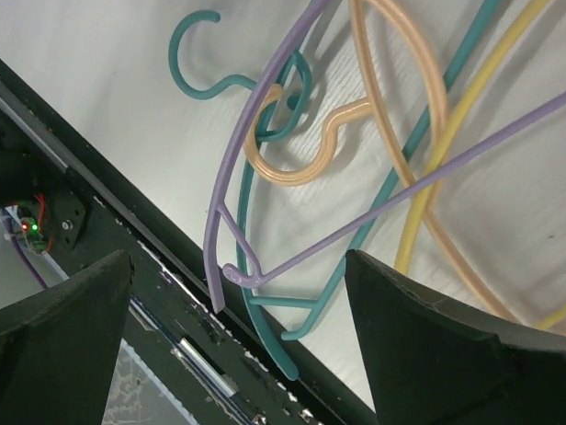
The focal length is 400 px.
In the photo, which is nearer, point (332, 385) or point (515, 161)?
point (515, 161)

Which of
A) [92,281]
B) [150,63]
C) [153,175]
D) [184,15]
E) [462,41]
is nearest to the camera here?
[92,281]

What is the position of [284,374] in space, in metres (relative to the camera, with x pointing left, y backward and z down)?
(0.000, -0.328, 0.134)

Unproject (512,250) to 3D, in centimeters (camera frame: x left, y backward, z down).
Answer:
(-12.9, -23.9, 2.2)

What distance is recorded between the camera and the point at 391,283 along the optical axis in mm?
110

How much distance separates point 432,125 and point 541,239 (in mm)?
86

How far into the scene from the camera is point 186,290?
354 mm

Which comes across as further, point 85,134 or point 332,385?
point 85,134

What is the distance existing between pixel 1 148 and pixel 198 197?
0.272 meters

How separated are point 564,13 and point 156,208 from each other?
12.03 inches

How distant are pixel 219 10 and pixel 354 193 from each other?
0.162m

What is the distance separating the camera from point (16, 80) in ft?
1.321

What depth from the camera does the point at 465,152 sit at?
0.216 m

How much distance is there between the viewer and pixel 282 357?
1.031ft

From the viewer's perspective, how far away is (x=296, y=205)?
0.290m

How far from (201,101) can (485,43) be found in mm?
190

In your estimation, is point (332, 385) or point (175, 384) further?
point (175, 384)

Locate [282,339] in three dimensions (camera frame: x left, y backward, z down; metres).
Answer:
(0.001, -0.322, 0.103)

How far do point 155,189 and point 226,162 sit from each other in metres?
0.117

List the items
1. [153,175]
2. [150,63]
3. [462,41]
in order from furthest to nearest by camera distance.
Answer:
1. [153,175]
2. [150,63]
3. [462,41]

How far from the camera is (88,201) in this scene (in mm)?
383

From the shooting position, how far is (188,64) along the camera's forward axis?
0.302m

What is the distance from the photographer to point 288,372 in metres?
0.311
